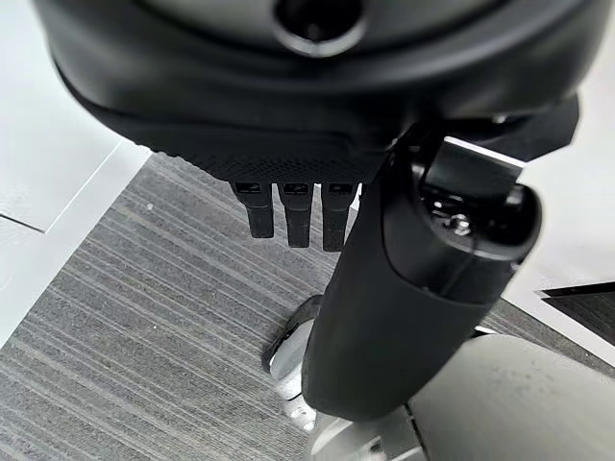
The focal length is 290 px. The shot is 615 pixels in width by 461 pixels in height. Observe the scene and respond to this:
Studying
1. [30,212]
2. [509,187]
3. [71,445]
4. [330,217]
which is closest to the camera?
[509,187]

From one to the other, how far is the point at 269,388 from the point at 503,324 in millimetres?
544

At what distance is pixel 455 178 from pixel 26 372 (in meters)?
0.75

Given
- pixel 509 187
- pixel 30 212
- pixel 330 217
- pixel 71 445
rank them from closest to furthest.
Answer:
pixel 509 187 < pixel 330 217 < pixel 30 212 < pixel 71 445

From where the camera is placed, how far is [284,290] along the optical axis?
24.26 inches

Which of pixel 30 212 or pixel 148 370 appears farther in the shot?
pixel 148 370

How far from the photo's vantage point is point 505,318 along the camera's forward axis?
0.68 m

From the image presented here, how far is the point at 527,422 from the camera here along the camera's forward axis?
7.9cm

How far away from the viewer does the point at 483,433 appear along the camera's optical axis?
0.268 ft

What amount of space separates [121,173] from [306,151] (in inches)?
24.36

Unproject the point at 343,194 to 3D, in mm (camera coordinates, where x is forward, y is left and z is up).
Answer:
(118, -9, 19)

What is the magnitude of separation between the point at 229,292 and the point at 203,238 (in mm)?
123

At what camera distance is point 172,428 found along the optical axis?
1.759ft

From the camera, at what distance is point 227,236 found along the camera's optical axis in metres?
0.61

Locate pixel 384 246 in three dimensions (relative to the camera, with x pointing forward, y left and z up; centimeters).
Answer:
(7.0, -1.5, -0.1)

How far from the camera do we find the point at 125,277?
0.56 meters

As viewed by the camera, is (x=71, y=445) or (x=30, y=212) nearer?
(x=30, y=212)

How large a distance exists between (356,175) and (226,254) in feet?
1.86

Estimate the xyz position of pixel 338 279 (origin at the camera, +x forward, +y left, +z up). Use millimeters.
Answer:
(89, -5, -12)

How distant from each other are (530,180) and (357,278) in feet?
1.26

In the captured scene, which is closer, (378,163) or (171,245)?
(378,163)

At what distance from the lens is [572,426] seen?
74mm

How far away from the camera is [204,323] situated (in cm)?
57.3
